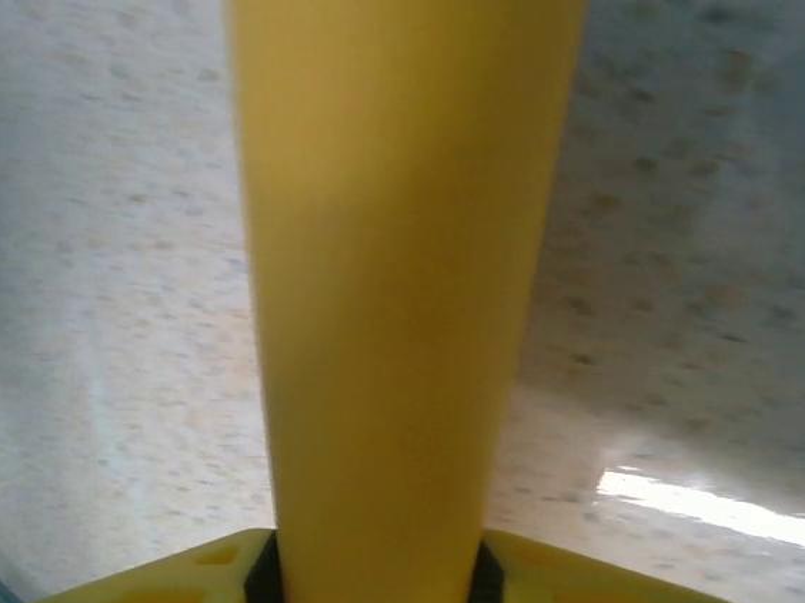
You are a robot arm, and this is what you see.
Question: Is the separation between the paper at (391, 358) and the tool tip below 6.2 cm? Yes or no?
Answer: yes

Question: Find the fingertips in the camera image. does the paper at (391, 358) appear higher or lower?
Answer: higher

